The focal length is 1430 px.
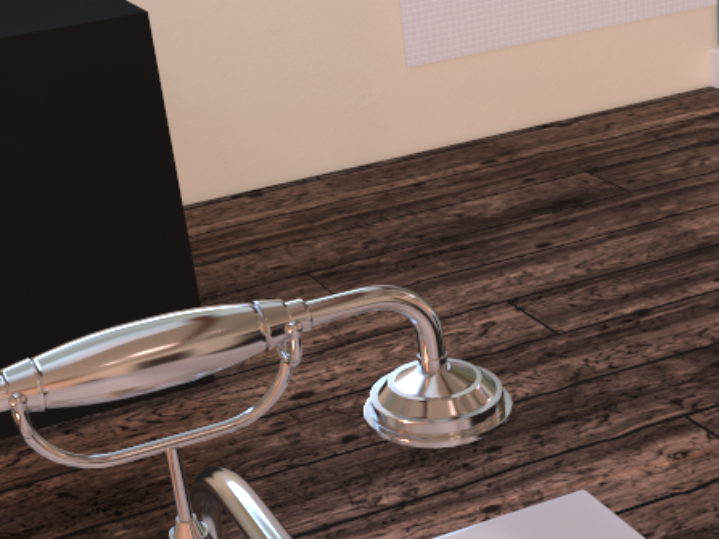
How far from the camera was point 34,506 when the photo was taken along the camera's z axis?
2509 mm

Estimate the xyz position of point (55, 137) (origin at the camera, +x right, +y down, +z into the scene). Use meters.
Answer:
(-0.55, -0.24, 2.57)

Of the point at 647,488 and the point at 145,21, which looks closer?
the point at 647,488

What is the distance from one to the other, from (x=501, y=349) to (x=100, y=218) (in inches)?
33.5

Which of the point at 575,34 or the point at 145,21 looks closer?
the point at 145,21

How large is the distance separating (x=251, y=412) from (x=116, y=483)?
1.97m

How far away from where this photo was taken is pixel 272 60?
3887 mm

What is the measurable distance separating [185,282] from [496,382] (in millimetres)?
2127

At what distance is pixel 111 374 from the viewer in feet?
1.96

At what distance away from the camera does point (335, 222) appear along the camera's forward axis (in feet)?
12.1

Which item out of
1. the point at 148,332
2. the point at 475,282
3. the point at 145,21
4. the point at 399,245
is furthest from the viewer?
the point at 399,245

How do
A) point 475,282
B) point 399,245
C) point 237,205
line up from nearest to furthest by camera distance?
1. point 475,282
2. point 399,245
3. point 237,205

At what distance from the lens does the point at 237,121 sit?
12.8 feet

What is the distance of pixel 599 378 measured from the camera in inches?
108

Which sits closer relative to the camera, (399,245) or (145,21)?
(145,21)

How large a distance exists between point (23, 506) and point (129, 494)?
19 centimetres

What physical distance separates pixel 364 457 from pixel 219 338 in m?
1.97

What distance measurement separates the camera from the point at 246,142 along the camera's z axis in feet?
12.9

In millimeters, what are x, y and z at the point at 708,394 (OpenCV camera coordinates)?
(642, 230, 2650)

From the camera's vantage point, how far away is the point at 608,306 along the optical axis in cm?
305

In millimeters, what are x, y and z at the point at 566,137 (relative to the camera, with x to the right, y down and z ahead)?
(606, -386, 4173)

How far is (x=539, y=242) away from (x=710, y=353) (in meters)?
0.71

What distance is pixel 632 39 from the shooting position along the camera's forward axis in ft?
14.3
